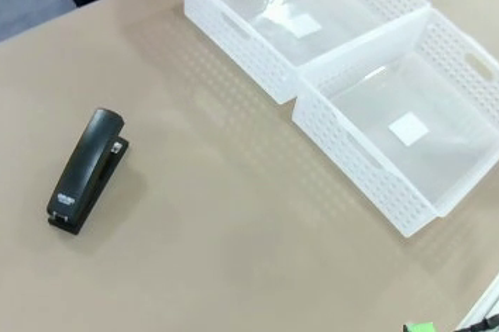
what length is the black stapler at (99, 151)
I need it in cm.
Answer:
12.2 centimetres
